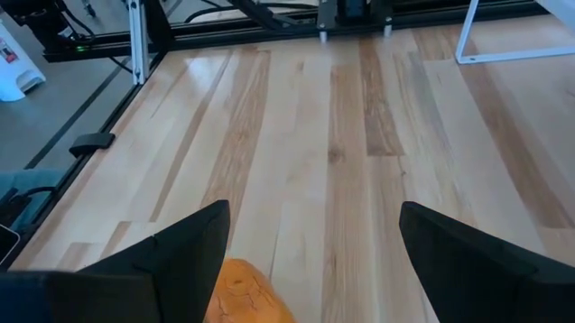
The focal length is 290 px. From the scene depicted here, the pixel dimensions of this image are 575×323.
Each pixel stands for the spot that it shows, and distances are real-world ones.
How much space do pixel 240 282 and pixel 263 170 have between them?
154 millimetres

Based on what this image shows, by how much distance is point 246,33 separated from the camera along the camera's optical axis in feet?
1.757

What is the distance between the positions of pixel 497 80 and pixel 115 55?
674 mm

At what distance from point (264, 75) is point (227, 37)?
0.144 metres

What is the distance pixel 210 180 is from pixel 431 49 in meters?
0.375

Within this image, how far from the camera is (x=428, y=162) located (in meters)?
0.303

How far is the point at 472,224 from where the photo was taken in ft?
0.826

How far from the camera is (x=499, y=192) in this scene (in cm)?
26.7

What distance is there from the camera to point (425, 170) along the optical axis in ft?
0.978

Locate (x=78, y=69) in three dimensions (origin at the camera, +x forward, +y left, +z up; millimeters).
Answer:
(2541, 1818, 798)

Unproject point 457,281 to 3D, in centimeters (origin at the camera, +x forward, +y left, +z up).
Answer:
(7.5, -4.4, -3.1)

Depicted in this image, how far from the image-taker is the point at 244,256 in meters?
0.267

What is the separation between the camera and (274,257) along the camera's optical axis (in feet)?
0.859

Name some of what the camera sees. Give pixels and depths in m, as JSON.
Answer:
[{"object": "orange fruit", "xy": [245, 290], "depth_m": 0.194}]

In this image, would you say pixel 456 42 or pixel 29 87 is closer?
pixel 456 42

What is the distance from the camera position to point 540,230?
0.239 m

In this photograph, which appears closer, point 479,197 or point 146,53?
point 479,197
